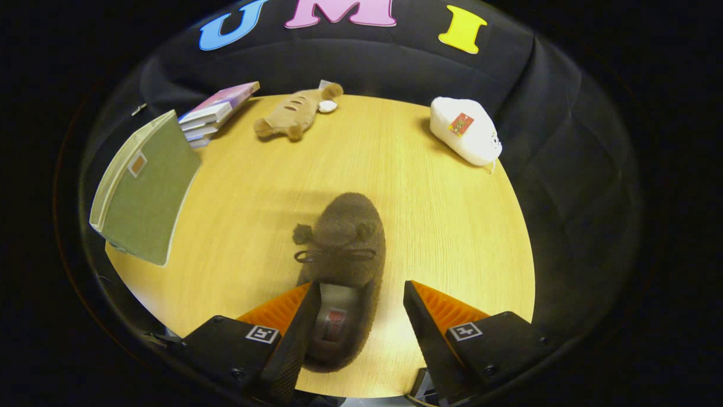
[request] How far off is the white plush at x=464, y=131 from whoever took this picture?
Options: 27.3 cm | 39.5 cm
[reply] 27.3 cm
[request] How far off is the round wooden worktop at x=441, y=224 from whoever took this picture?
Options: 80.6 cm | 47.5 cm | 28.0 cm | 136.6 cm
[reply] 28.0 cm
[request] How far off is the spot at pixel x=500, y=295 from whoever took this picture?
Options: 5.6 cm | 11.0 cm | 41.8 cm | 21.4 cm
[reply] 21.4 cm
